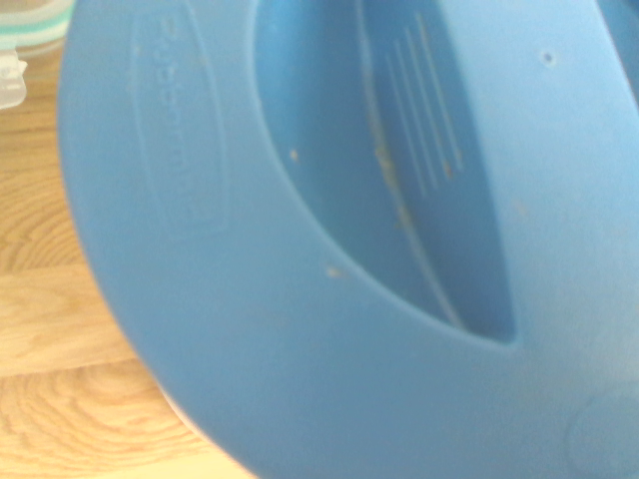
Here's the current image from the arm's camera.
So is pixel 11,150 further from the camera than 50 cm, would you say?
Answer:
no
What distance is pixel 46,176 from the camera at? [centimeters] Number only.
Answer:
31.5
Please tell me the depth of pixel 28,388 as seen from the camera. [centimeters] Number only.
Answer:
29.0
